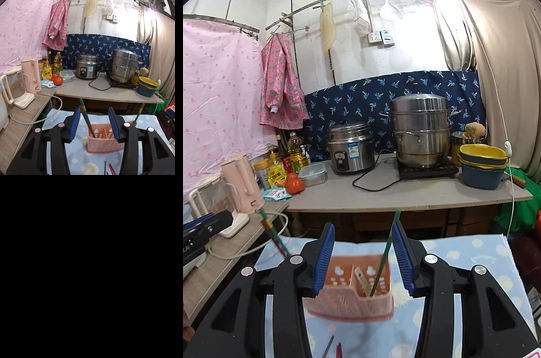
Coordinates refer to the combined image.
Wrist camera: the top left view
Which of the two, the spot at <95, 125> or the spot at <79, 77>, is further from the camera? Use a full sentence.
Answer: As for the spot at <95, 125> and the spot at <79, 77>, the farther away is the spot at <79, 77>.
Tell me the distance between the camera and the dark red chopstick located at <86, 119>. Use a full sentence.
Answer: The distance from the camera to the dark red chopstick located at <86, 119> is 0.237 m.
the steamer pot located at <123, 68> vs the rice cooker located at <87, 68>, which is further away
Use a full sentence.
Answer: Between the steamer pot located at <123, 68> and the rice cooker located at <87, 68>, the more distant from the lens is the rice cooker.
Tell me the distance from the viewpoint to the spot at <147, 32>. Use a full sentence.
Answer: The distance between the lens and the spot at <147, 32> is 0.738 m.
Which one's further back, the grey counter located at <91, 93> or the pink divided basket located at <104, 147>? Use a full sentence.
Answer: In this photo, of the grey counter located at <91, 93> and the pink divided basket located at <104, 147>, the more distant one is the grey counter.
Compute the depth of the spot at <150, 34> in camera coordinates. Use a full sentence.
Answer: In camera coordinates, the spot at <150, 34> has a depth of 0.737 m.
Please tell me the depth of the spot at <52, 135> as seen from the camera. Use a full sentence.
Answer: The camera is separated from the spot at <52, 135> by 0.061 m.
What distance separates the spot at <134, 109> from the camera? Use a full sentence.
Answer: The z-distance from the camera to the spot at <134, 109> is 0.778 m.
